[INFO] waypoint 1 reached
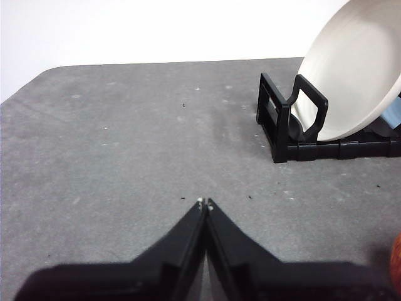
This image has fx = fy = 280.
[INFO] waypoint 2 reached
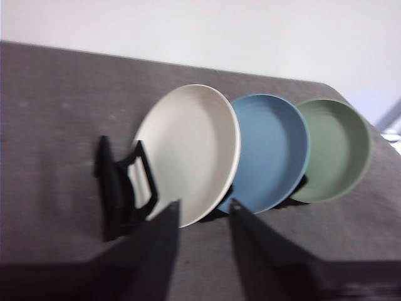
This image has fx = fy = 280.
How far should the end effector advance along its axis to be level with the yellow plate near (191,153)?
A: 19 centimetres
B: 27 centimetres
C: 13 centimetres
B
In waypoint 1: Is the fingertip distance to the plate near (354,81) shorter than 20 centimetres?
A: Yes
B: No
B
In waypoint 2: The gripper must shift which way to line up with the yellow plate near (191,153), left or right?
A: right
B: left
B
